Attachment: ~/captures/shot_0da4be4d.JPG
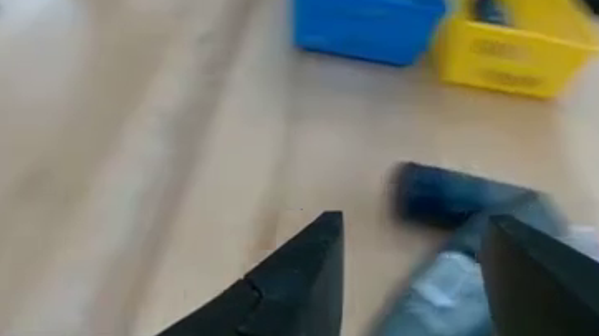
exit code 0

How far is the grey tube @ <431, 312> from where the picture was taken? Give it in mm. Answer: Approx. 215 millimetres.
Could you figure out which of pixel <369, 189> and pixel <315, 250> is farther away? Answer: Pixel <369, 189>.
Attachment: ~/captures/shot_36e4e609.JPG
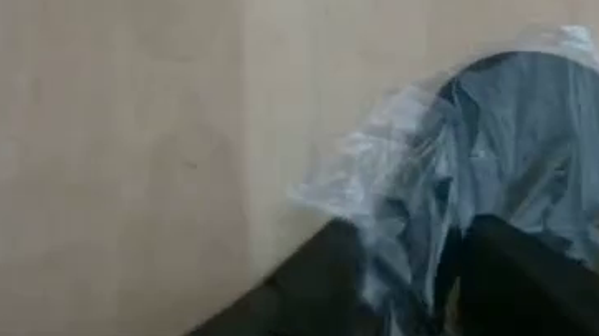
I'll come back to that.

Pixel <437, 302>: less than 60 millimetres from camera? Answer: No.
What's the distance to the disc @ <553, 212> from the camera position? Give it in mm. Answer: Approx. 113 millimetres.
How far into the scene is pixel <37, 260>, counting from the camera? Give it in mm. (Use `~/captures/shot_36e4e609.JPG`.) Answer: Approx. 97 millimetres.
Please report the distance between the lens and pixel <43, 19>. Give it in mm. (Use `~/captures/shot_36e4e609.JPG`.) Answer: Approx. 106 millimetres.
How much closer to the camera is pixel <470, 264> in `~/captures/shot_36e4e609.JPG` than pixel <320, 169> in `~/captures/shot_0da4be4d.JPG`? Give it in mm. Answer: 205 millimetres.
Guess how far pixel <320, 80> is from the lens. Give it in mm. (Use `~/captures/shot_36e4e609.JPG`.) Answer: Approx. 116 millimetres.
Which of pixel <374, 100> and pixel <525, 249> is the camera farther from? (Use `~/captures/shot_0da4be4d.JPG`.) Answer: Pixel <374, 100>.
